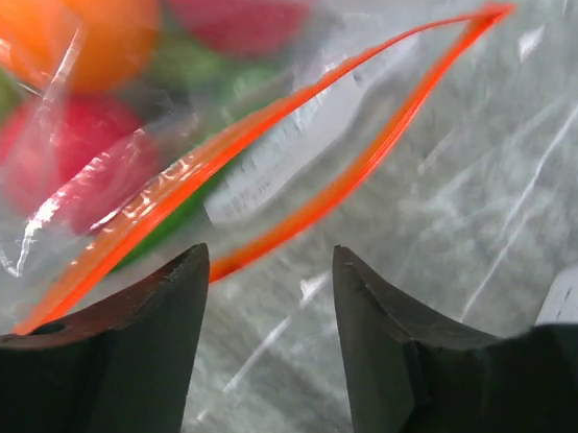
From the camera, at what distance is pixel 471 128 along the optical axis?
0.246m

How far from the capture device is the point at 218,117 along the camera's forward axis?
0.827ft

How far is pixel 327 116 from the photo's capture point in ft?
0.818

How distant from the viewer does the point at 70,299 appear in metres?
0.264

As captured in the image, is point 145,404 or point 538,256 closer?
point 145,404

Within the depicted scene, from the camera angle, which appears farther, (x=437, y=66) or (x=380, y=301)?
(x=437, y=66)

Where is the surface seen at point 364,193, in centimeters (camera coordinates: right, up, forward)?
(4.6, 1.4, 25.0)

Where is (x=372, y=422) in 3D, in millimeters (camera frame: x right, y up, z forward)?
(17, -43, 86)

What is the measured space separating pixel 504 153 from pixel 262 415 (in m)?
0.217

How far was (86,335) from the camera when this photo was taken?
0.228 feet

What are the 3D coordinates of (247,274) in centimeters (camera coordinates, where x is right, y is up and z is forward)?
(-2.5, -3.6, 25.4)

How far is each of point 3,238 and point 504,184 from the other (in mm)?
315

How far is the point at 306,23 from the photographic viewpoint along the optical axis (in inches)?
9.72

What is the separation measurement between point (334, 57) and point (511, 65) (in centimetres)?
10.6

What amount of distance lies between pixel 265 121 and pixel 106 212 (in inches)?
4.59

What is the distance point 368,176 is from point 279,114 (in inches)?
2.63

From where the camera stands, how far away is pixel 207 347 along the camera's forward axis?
0.842 feet

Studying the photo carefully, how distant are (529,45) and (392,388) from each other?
25.1cm

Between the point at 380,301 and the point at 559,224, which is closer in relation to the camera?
the point at 380,301

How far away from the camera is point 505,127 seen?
24.5cm

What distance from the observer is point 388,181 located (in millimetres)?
249
